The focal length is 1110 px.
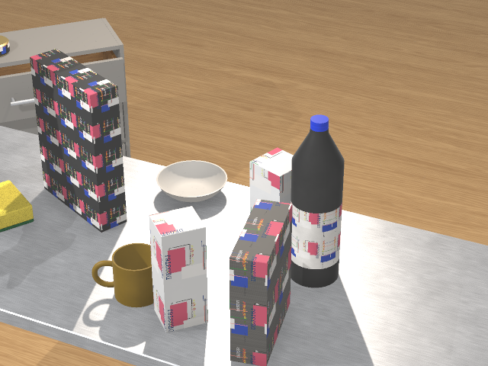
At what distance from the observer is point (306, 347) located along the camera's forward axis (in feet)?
5.938

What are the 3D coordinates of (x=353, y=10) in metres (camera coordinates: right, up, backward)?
(0.522, 0.824, -5.313)

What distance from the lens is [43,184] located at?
2243 millimetres

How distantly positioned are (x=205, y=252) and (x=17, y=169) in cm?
66.0

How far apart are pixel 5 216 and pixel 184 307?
1.492 feet

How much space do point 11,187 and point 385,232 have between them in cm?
72.7

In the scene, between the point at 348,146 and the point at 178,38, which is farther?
the point at 178,38

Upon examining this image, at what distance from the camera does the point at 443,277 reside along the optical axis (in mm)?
1970

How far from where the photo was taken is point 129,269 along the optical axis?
1863 mm

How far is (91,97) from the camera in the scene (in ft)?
6.381

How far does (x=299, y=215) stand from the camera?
1881 mm

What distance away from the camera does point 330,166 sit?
182.8cm

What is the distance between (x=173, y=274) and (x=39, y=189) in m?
0.546

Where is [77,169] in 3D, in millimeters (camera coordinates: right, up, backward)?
(-311, 25, -2081)

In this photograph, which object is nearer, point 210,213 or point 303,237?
point 303,237

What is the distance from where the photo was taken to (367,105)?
447.8 cm

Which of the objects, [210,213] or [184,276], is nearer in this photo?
[184,276]
